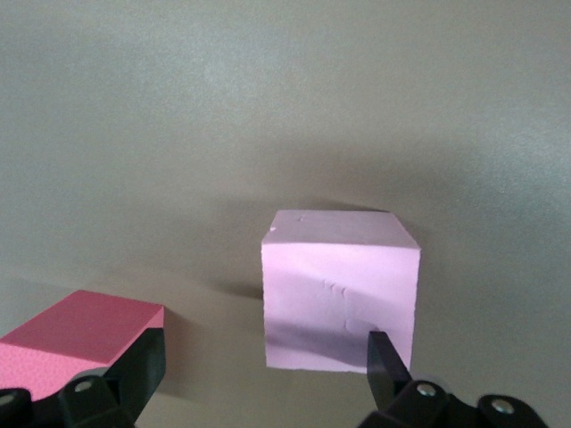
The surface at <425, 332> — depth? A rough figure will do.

21 centimetres

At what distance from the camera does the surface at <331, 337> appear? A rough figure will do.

15 centimetres

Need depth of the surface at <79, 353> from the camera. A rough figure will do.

17 centimetres

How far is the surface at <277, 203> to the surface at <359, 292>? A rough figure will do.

8 centimetres

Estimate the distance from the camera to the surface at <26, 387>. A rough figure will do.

17 centimetres

